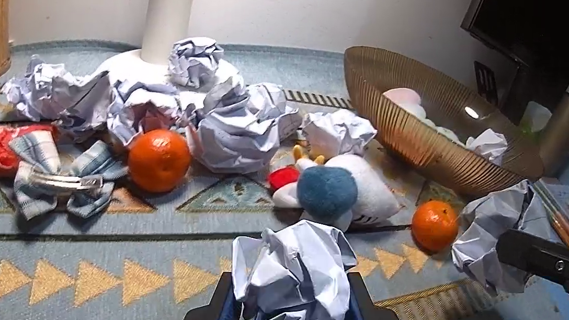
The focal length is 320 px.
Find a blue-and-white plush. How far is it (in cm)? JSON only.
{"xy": [338, 190], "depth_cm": 19.5}
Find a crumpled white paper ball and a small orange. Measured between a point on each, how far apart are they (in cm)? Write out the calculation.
Crumpled white paper ball: at (299, 284), depth ≈ 10.2 cm
Small orange: at (433, 225), depth ≈ 22.1 cm
Difference in the image plane ≈ 10.6 cm
Depth difference = 22.1 − 10.2 = 11.9 cm
Straight-line distance = √(difference in the image plane² + depth difference²) = √(10.6² + 11.9²) = 15.9 cm
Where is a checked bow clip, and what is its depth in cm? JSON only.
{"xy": [61, 179], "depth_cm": 15.7}
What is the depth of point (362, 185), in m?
0.209
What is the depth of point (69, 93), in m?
0.172
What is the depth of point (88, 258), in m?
0.151
